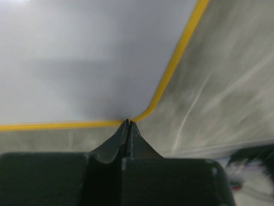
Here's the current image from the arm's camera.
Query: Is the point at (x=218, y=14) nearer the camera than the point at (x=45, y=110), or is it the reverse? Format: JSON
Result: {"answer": "point at (x=218, y=14)"}
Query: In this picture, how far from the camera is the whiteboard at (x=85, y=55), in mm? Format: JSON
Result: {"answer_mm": 104}
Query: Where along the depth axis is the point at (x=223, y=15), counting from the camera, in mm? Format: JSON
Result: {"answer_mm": 105}
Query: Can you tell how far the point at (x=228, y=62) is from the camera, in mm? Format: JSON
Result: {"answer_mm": 138}
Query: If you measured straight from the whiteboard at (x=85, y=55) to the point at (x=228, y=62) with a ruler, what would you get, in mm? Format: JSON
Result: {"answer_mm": 114}
